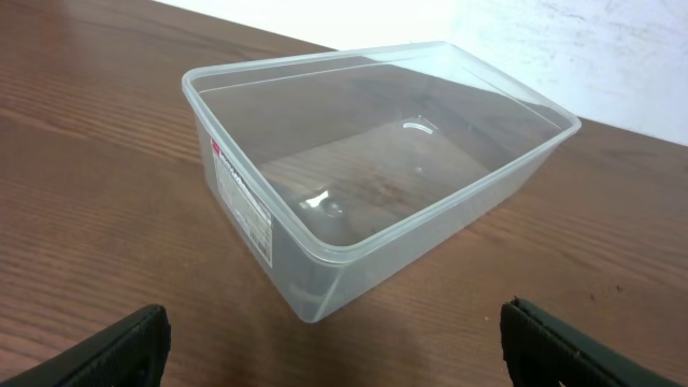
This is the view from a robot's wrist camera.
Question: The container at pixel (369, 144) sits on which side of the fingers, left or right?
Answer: Right

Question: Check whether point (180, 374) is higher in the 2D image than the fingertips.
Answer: No

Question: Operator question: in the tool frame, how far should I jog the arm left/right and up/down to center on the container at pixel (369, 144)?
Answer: 2.6 cm to the right; 5.4 cm down

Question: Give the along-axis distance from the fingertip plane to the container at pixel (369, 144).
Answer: About 31.8 cm

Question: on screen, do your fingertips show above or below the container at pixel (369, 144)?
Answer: Below

